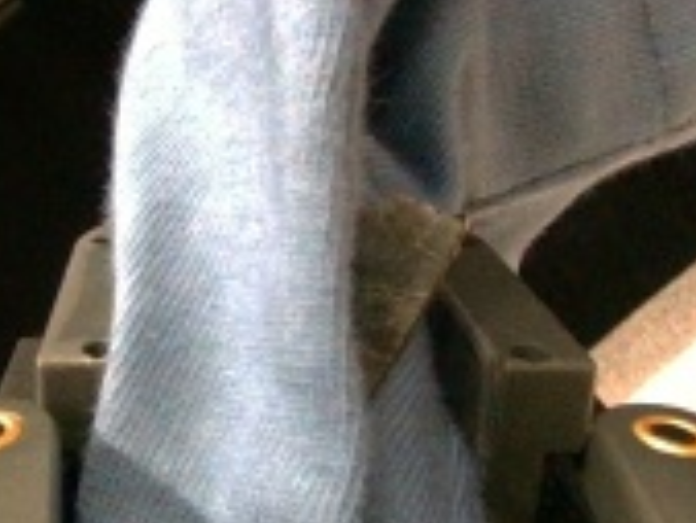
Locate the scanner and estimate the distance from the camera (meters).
I can't tell, because I don't see any scanner.

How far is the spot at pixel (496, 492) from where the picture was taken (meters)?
roughly 0.083 metres

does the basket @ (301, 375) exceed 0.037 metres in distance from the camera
I can't find the basket in this picture.

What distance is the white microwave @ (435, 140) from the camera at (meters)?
I can't spot any white microwave.

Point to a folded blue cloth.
(282, 376)

